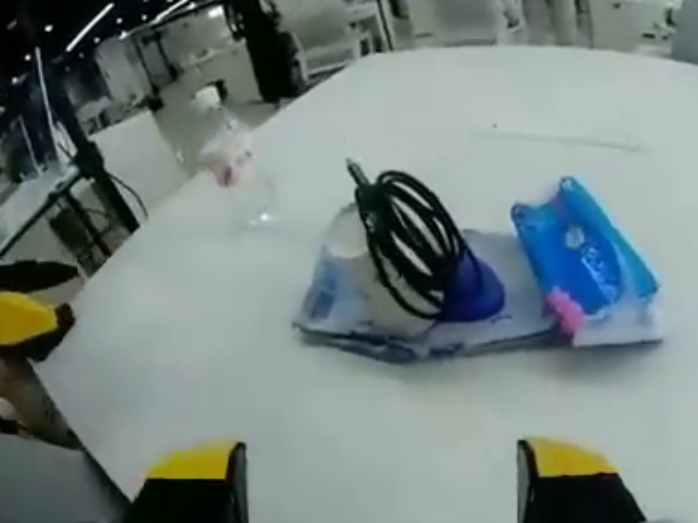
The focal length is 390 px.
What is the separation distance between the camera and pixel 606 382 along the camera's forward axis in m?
0.20

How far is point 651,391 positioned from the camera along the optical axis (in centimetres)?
18.5

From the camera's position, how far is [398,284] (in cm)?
24.2

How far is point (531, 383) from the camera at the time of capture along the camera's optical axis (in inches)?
8.80

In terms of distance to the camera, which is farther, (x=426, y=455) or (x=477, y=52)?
(x=477, y=52)

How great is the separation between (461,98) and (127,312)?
0.61 metres

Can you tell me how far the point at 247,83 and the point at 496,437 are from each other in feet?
15.18

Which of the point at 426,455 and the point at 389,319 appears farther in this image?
the point at 389,319

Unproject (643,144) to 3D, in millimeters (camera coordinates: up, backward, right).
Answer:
(161, -388, 382)

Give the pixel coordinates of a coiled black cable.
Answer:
(409, 242)

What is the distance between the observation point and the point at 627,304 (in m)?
0.19

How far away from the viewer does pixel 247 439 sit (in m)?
0.25

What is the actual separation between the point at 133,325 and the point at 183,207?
0.26 metres

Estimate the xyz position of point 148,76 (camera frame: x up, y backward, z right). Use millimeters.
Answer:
(2815, -4865, -3075)

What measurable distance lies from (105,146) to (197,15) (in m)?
4.30

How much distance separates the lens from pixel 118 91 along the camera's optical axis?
462.4 cm

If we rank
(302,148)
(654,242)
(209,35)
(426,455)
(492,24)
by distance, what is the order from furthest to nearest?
(209,35), (492,24), (302,148), (654,242), (426,455)

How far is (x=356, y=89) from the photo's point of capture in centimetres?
81.7
